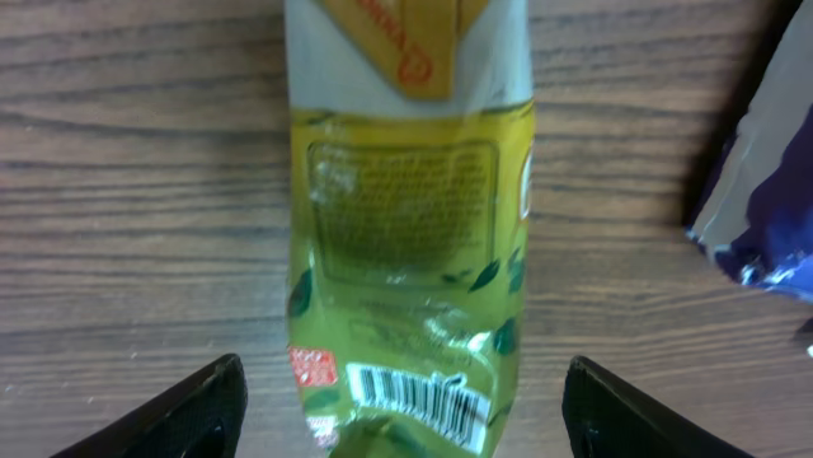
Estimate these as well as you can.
Reading the camera's view from left to right, is the gripper reached before the purple packet at (752, 227)?
A: no
B: yes

B

Should I tell a person facing the camera to turn to their right from the purple packet at (752, 227) to find the wipes packet at (410, 68)?
A: no
B: yes

B

If a robot cleared objects in order of distance from the camera, nearest first, would the wipes packet at (410, 68) be cleared before the purple packet at (752, 227)?
A: no
B: yes

B

Assuming they are the same real size, which would fill more of this camera's frame, the wipes packet at (410, 68) or the purple packet at (752, 227)?
A: the purple packet
B: the wipes packet

B

